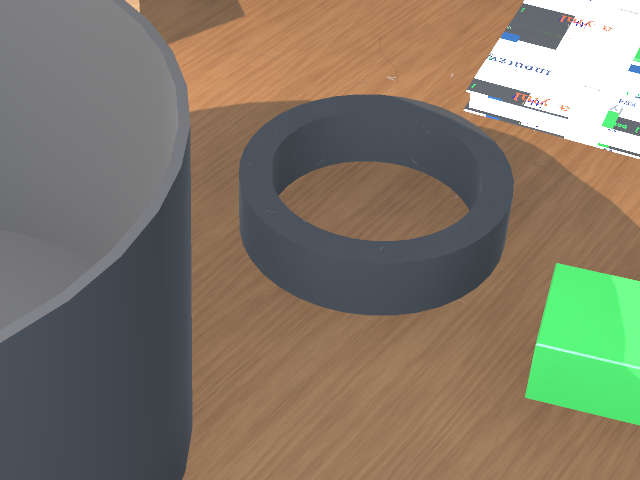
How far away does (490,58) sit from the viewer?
0.546 meters

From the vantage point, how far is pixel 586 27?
567mm

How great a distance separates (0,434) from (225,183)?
0.223 meters

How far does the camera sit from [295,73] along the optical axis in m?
0.551

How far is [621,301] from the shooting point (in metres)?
0.412

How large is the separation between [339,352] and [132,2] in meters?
0.199

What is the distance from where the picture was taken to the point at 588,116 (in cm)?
51.5

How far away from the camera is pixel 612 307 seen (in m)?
0.410

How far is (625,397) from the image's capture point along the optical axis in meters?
0.399

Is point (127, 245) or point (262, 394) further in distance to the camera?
point (262, 394)

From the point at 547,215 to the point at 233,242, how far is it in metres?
0.119

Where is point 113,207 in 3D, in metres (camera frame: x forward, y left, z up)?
(0.422, 0.068, 0.011)

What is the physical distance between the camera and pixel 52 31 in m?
0.396

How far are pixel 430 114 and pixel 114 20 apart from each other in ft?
0.511

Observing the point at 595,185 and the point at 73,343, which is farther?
the point at 595,185

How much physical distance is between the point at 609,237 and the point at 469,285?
0.210 ft

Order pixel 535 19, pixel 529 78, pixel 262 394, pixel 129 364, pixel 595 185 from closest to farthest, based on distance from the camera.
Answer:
pixel 129 364
pixel 262 394
pixel 595 185
pixel 529 78
pixel 535 19

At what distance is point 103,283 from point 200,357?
0.141 metres

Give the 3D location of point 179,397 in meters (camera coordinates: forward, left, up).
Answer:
(0.358, 0.039, -0.044)

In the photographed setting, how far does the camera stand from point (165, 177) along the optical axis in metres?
0.307

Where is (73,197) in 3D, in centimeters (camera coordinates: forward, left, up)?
(43.5, 8.3, 1.4)

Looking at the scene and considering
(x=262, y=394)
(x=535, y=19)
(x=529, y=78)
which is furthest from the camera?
(x=535, y=19)

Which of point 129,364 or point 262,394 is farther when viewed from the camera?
point 262,394
